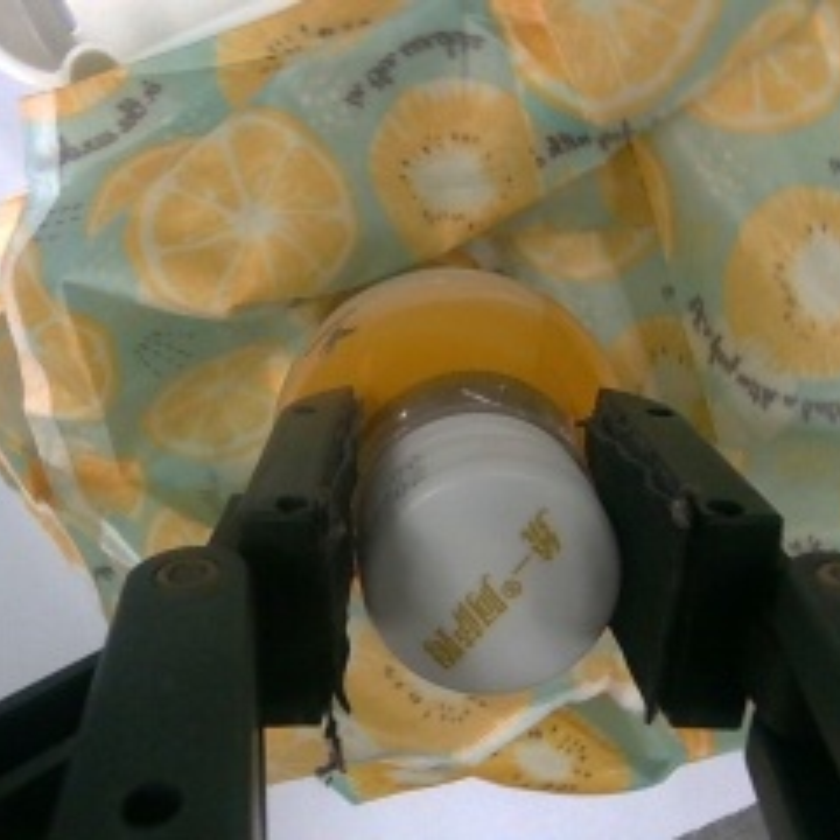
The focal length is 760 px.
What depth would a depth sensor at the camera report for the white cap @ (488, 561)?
The camera is separated from the white cap @ (488, 561) by 0.089 m.
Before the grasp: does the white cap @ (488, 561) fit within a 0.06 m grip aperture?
yes
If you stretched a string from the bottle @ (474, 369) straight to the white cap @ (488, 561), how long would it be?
A string stretched from the bottle @ (474, 369) to the white cap @ (488, 561) would measure 0.046 m.
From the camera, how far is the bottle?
From the viewpoint of this photo, the bottle is 0.127 m away.
